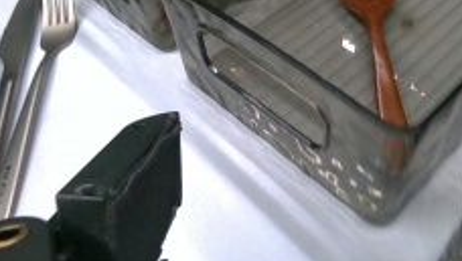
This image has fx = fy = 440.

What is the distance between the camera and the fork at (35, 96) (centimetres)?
Somewhere near 28.1 cm.

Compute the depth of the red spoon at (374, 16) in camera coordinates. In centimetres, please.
The camera is 26.8 cm from the red spoon at (374, 16).

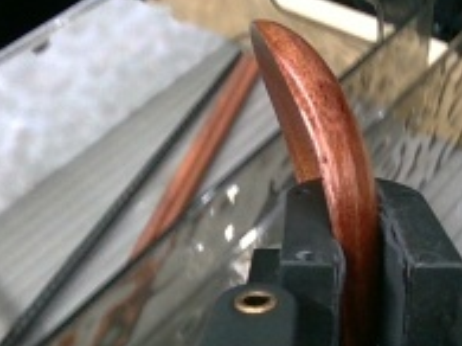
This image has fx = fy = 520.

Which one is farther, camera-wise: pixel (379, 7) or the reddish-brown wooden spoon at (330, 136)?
The more distant is pixel (379, 7).

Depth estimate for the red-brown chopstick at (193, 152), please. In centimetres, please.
Depth: 29.5 cm.

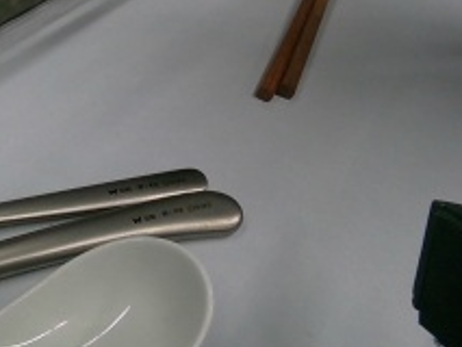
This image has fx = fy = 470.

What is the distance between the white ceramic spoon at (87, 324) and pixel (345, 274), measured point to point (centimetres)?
Roughly 9.0 cm in a straight line.

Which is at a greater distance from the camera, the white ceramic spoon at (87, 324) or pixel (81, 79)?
Looks like pixel (81, 79).

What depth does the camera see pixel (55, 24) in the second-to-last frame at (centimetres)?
Looks like 28.0 cm.

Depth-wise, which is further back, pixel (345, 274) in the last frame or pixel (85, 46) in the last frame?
Pixel (85, 46) in the last frame sits farther back.

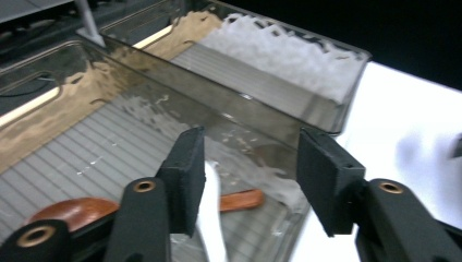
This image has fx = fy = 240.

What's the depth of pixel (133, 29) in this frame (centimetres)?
Pixel (133, 29) sits about 28.6 cm away.

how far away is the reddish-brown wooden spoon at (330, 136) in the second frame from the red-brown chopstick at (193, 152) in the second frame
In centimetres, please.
That's roughly 21.2 cm.

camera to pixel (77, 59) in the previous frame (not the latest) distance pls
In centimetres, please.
Close to 21.6 cm.

